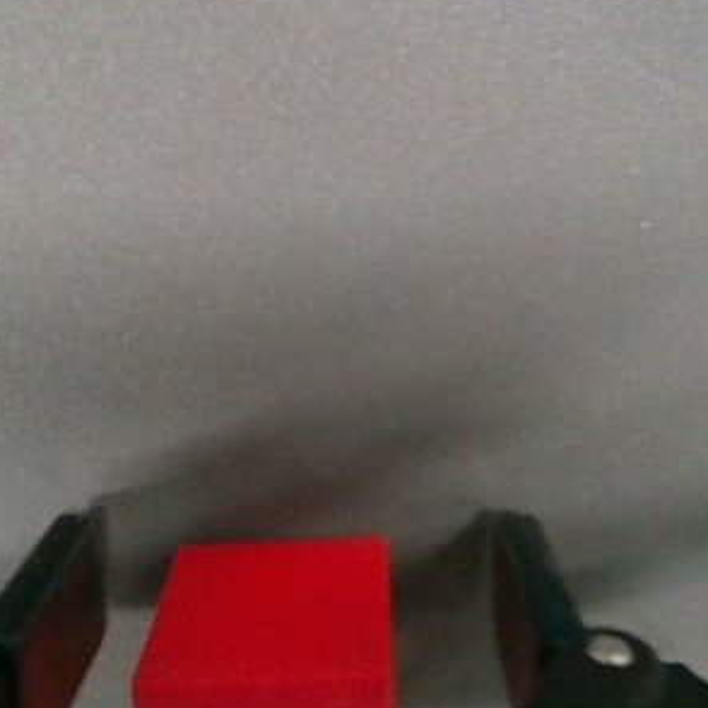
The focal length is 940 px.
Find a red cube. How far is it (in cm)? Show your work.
Position in the image: (266, 680)
Edges: (133, 683), (393, 675)
Apparent size = sqrt((393 - 133)^2 + (683 - 675)^2) = 260 px
Real size ≈ 3.5 cm
Distance from the camera = focal length * real size / apparent size = 940 * 3.5 / 260 = 12.7 cm
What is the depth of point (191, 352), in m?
0.15
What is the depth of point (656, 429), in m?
0.15
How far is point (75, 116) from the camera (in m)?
0.14
